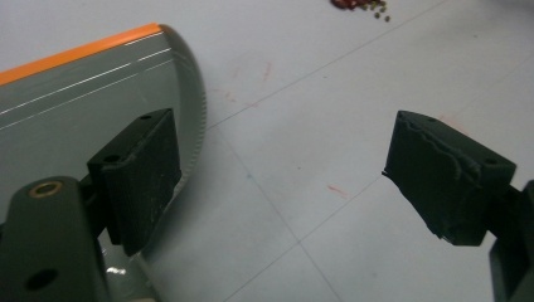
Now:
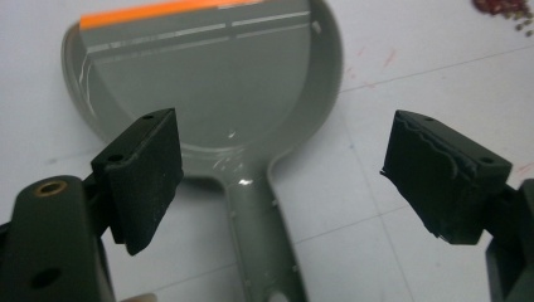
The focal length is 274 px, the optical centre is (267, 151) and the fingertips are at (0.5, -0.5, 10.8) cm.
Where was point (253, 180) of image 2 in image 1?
[125, 266]
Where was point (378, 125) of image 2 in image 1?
[272, 144]
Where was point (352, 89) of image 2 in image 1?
[235, 115]
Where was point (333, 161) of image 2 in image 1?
[232, 199]
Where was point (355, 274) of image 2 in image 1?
out of view
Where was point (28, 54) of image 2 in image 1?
out of view
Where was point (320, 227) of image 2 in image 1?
[234, 282]
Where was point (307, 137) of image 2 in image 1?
[188, 185]
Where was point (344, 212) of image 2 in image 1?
[258, 253]
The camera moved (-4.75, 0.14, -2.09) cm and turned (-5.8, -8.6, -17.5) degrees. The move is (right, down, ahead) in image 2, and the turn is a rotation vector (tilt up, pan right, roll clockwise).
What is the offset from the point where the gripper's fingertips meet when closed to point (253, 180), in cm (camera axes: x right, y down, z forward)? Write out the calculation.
In image 1: (125, 266)
Lens distortion: small
Corrected for the turn = (125, 266) rotated by (5.8, 8.6, 17.5) degrees = (156, 191)
Shift in x = 156 - 253 = -97 px
Pixels from centre = 156 - 267 = -111 px
Depth = (focal length × move right - pixels from centre × move ahead) / shift = (274 × (-4.75) - (-111) × (-2.09)) / (-97) = (-1301.5 - 231.99) / (-97) = -1533.49 / (-97) = 15.8 cm
Right of the camera = (x - centre x) × depth / focal length = (253 - 267) × 15.8 / 274 = -0.8 cm
Down from the camera = (y - centre y) × depth / focal length = (180 - 151) × 15.8 / 274 = 1.7 cm
Offset = (right, down, depth) - fingertips = (-0.8, 1.7, 15.8) - (0.5, -0.5, 10.8) = (-1.3, 2.2, 5.0) cm
Is that point where the fingertips would close? no
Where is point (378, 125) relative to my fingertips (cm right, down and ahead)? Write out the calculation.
In image 1: (272, 144)
Lens distortion: small
Corrected for the turn = (272, 144) rotated by (5.8, 8.6, 17.5) degrees = (319, 124)
Shift in x = 319 - 378 = -59 px
Pixels from centre = 319 - 267 = 52 px
Depth = (focal length × move right - pixels from centre × move ahead) / shift = (274 × (-4.75) - 52 × (-2.09)) / (-59) = (-1301.5 - (-108.68)) / (-59) = -1192.82 / (-59) = 20.2 cm
Right of the camera = (x - centre x) × depth / focal length = (378 - 267) × 20.2 / 274 = 8.2 cm
Down from the camera = (y - centre y) × depth / focal length = (125 - 151) × 20.2 / 274 = -1.9 cm
Offset = (right, down, depth) - fingertips = (8.2, -1.9, 20.2) - (0.5, -0.5, 10.8) = (7.7, -1.4, 9.4) cm
Is that point where the fingertips would close? no
